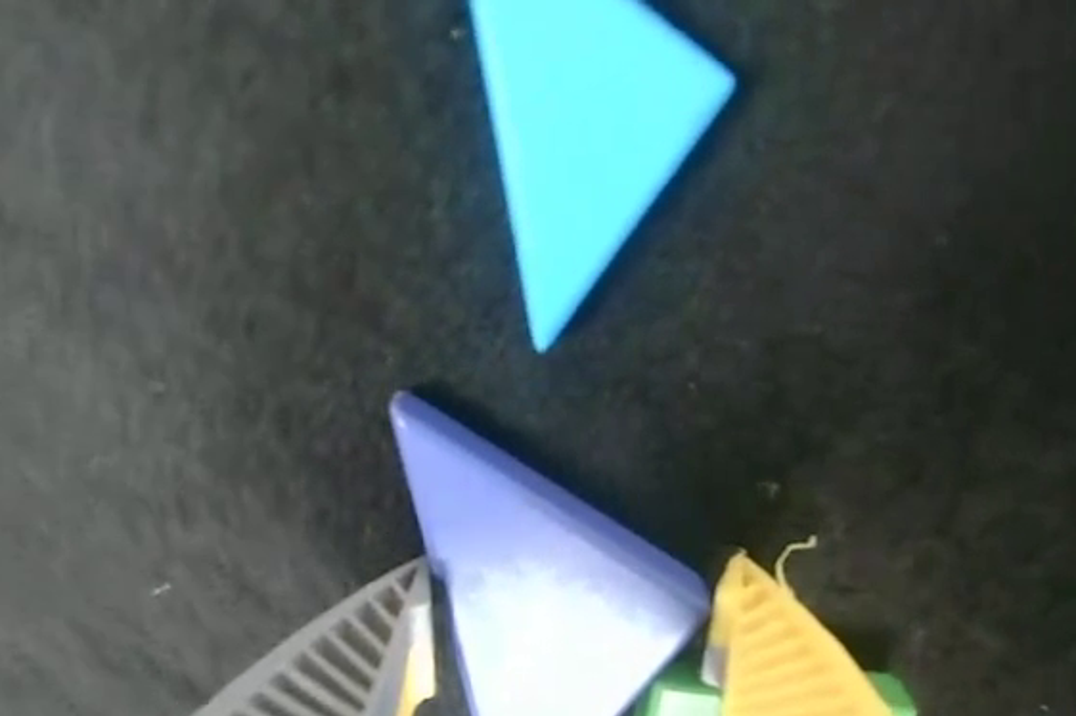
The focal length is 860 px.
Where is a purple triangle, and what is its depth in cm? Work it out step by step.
Pixel: (546, 611)
Opposite edges: (450, 614), (668, 555)
Span in pixels = √((668 − 450)² + (614 − 555)²) = 226 px
True span ≈ 2.9 cm
Distance from the camera = focal length × true span / span in pixels = 860 × 2.9 / 226 = 11.0 cm
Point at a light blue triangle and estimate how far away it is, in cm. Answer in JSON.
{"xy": [584, 133], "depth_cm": 9.4}
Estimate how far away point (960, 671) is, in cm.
12.2
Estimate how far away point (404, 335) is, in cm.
10.6
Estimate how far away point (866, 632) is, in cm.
12.1
